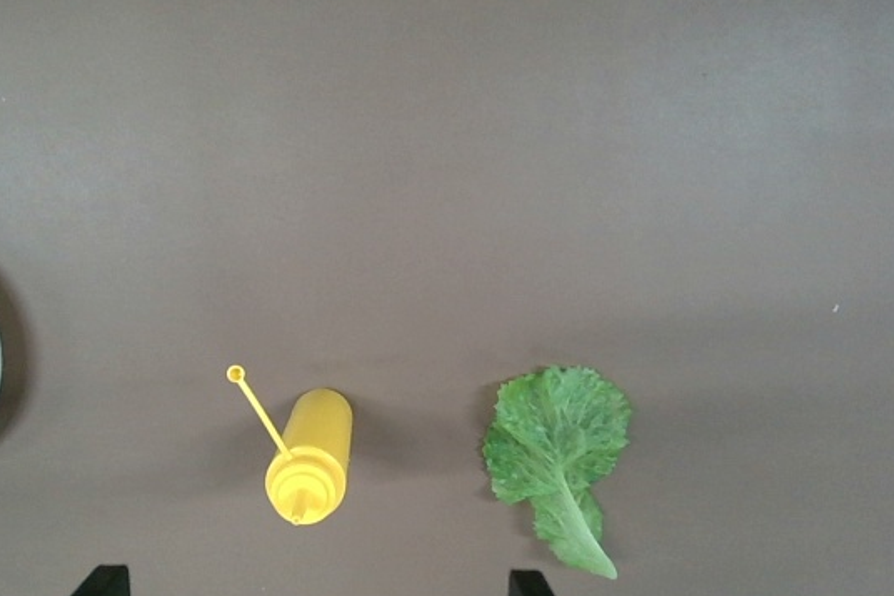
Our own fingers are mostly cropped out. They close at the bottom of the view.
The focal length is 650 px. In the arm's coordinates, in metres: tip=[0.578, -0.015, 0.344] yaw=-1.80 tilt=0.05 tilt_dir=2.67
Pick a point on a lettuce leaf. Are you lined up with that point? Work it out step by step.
Lettuce leaf: at (561, 451)
Spot straight below the gripper: (354, 355)
Error right in the picture ≈ 0.158 m
Error up in the picture ≈ -0.073 m
Picture right, in the arm's axes = (cos(yaw), sin(yaw)) = (cos(-1.80), sin(-1.80)) = (-0.227, -0.974)
Picture up, in the arm's axes = (-sin(yaw), cos(yaw)) = (0.974, -0.227)
Move = error right × picture right + error up × picture up = 0.158 × (-0.227, -0.974) + (-0.073) × (0.974, -0.227) = (-0.107, -0.137) m
Target = tip + move = (0.578, -0.015) + (-0.107, -0.137) = (0.471, -0.152) m
Distance to move = √((-0.107)² + (-0.137)²) = 0.174 m
Lined up (within 0.02 m)? 0.174 ≥ 0.02, so no
